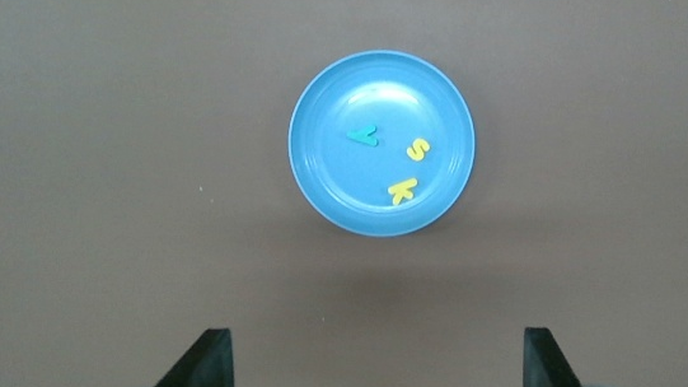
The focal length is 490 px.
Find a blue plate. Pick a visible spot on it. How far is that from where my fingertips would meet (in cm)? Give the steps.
Where the fingertips would meet: pixel (380, 338), depth ~ 16.4 cm
Blue plate: pixel (383, 130), depth ~ 54.1 cm
Forward = object depth - fingertip depth = 54.1 - 16.4 = 37.7 cm
Right of the fingertips ~ -2.0 cm
Down from the fingertips ~ -8.6 cm
Distance = sqrt(forward**2 + right**2 + down**2) = sqrt(37.7**2 + (-2.0)**2 + (-8.6)**2) = 38.7 cm
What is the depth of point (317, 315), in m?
0.564
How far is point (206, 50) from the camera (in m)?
0.539
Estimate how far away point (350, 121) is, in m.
0.540
